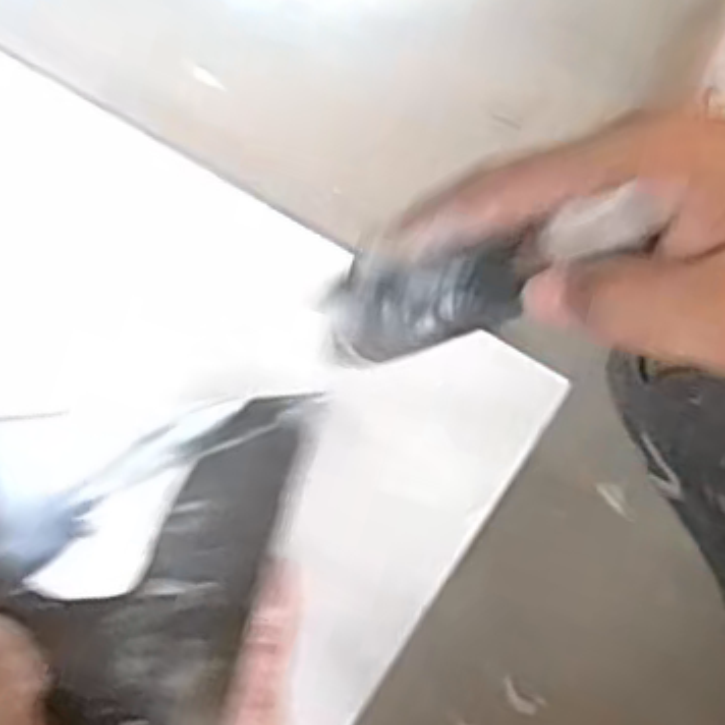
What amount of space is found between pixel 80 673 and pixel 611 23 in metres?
0.567

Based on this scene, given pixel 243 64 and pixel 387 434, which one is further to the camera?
pixel 243 64

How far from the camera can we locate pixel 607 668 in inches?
27.21

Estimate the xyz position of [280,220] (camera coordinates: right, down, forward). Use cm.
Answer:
(-4.6, -7.8, 63.6)

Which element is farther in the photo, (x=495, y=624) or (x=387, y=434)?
(x=495, y=624)

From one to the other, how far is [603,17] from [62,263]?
366mm

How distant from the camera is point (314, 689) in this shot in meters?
0.525

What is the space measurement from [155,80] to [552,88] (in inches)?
9.41

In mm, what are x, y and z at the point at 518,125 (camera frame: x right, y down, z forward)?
(91, -141, 688)

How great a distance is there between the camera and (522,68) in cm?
70.2

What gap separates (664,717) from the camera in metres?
0.685

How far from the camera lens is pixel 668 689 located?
689 mm

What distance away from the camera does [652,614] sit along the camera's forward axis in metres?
0.709

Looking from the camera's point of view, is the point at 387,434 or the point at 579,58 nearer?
the point at 387,434

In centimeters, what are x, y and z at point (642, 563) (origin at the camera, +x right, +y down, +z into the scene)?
(16.6, 11.8, 72.7)

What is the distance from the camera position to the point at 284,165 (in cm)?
66.6

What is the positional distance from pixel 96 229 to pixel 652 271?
395mm

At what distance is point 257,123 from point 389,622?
11.83 inches

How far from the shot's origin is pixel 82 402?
1.947ft

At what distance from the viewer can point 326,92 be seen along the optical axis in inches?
27.09

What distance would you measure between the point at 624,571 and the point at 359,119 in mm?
310
